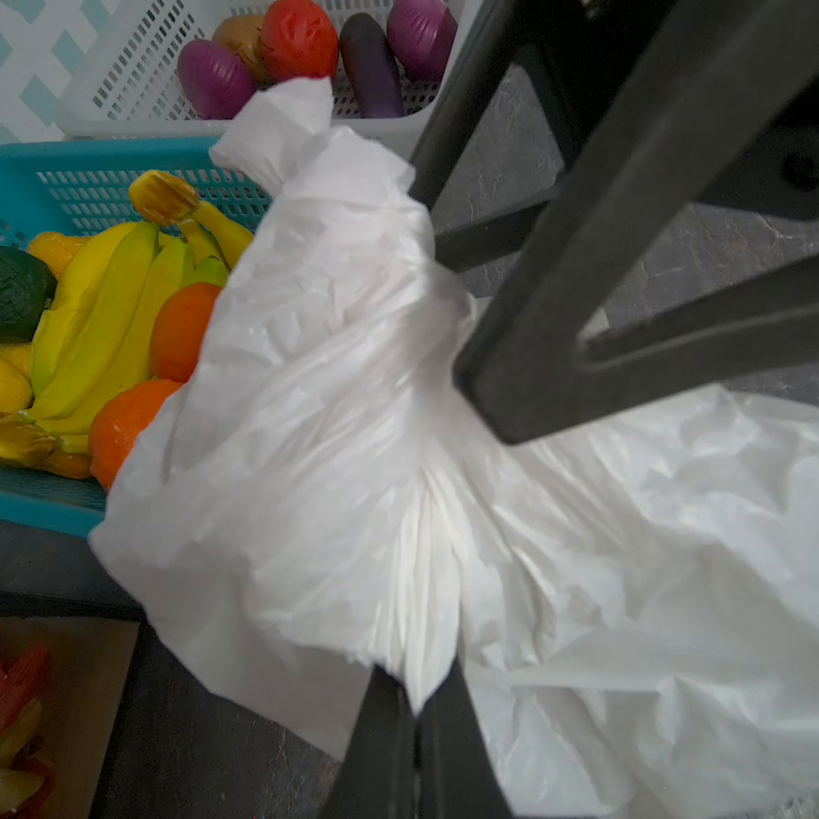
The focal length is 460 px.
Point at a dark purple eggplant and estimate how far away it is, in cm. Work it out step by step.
Location: (365, 49)
Edge pixels: (347, 75), (395, 60)
Size in the image = √((395 − 347)² + (75 − 60)²) = 50 px
Real size ≈ 4.7 cm
Distance = focal length × real size / size in the image = 460 × 4.7 / 50 = 43.2 cm
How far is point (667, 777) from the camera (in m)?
0.08
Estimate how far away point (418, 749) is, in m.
0.07
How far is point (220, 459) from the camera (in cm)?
7.9
